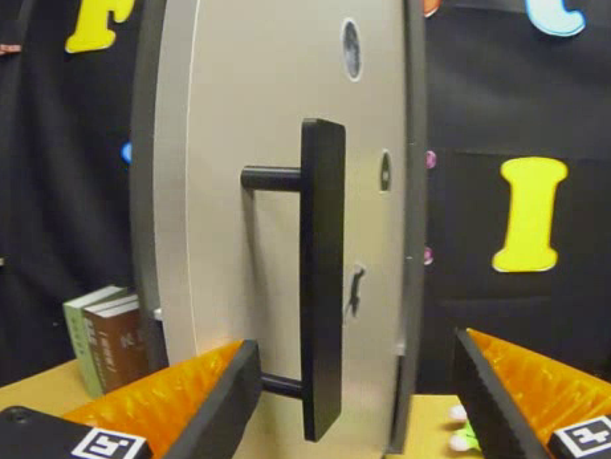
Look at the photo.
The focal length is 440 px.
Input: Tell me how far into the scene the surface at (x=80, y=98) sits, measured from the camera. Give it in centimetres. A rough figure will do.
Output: around 96 centimetres
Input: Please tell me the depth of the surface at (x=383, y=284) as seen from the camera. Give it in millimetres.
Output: around 395 millimetres
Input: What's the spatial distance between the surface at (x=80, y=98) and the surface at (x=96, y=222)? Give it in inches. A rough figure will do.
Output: around 14 inches
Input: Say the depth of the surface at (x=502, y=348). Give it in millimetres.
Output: around 130 millimetres
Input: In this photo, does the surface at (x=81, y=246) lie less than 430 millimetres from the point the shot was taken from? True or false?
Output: false
